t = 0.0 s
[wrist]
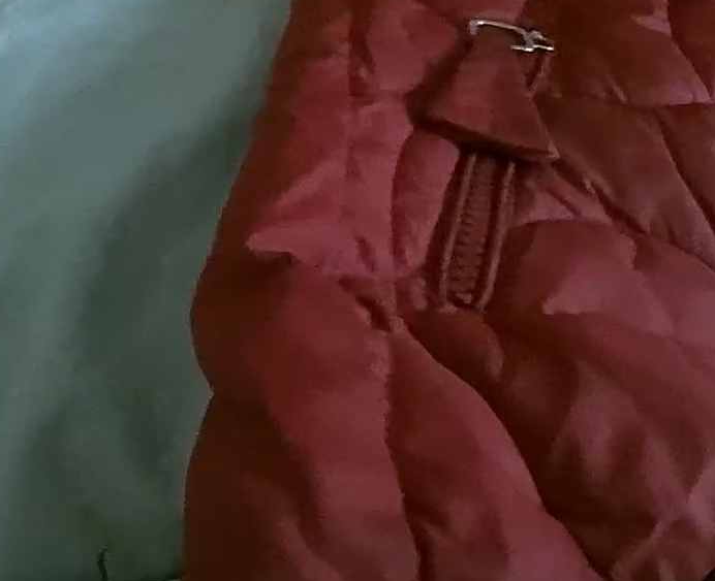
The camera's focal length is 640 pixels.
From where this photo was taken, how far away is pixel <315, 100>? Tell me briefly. The camera sees pixel <315, 100> at a depth of 6.3 inches.
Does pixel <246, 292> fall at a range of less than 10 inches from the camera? yes
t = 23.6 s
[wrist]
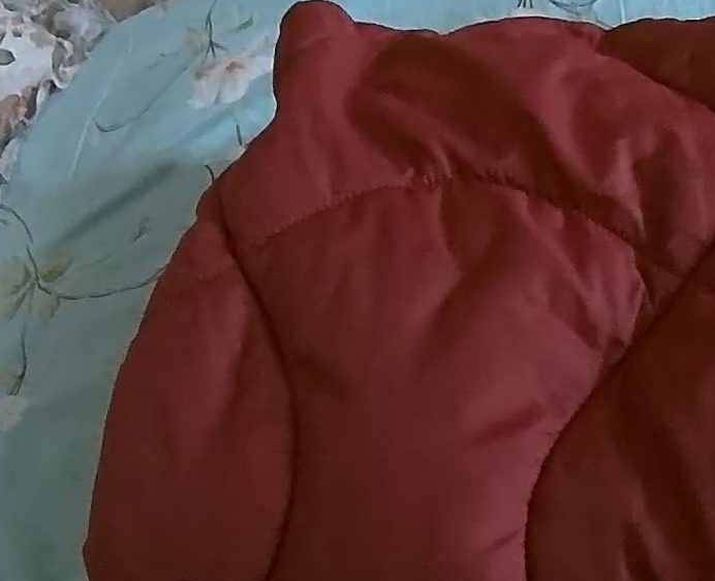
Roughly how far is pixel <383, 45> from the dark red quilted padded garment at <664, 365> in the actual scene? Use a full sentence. A straight line from pixel <383, 45> to the dark red quilted padded garment at <664, 365> would be 8.0 inches long.
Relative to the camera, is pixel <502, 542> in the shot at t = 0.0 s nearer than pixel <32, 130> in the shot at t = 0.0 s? yes
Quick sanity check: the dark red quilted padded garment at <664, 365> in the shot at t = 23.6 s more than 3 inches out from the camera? yes
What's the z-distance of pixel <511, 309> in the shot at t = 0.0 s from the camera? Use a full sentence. Looking through the camera, pixel <511, 309> in the shot at t = 0.0 s is about 5.6 inches away.
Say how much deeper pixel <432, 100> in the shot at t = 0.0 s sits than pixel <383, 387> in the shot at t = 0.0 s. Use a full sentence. Depth-wise, pixel <432, 100> in the shot at t = 0.0 s exceeds pixel <383, 387> in the shot at t = 0.0 s by 2.6 inches.
